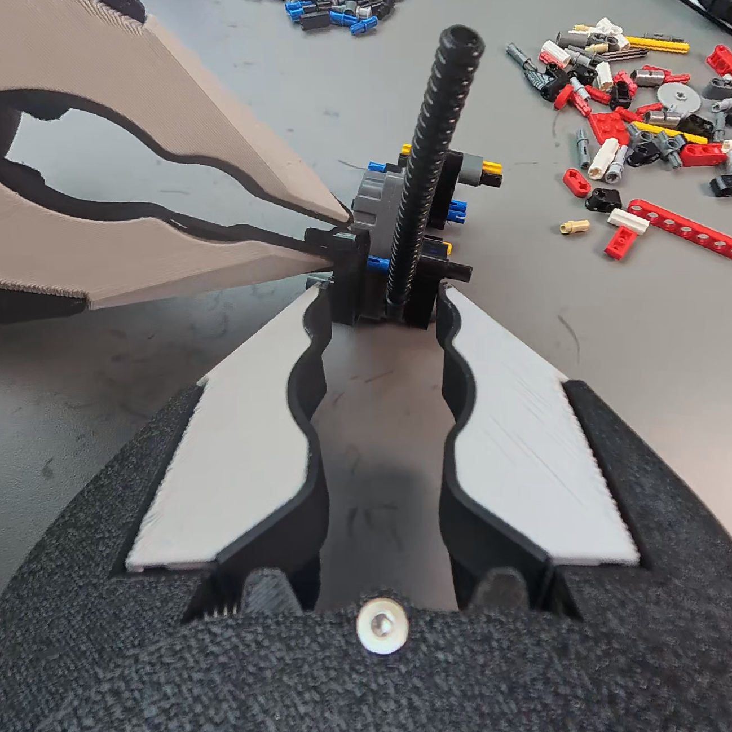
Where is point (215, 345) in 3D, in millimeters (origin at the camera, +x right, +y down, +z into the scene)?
(-57, -9, 178)

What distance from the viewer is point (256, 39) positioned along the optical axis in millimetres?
240

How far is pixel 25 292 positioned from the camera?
102mm

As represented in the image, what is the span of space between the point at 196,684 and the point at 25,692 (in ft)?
0.066

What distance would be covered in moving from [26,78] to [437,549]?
0.161m

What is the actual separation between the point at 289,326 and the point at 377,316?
0.057 meters

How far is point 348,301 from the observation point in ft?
0.488

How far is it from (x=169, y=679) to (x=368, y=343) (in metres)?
0.138

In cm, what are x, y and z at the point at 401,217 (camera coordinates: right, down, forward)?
(0.9, -3.5, 10.2)

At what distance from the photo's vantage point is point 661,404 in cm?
17.4

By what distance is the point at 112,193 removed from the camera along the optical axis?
0.201 metres

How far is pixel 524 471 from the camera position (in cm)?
7.5

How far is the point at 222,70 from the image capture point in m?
0.231

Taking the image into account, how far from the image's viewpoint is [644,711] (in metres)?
0.047

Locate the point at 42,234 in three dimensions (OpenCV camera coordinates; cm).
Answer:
(-6.8, -2.9, 9.8)

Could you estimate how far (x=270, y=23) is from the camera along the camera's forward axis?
24.5 cm

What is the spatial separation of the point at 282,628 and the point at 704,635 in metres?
0.050
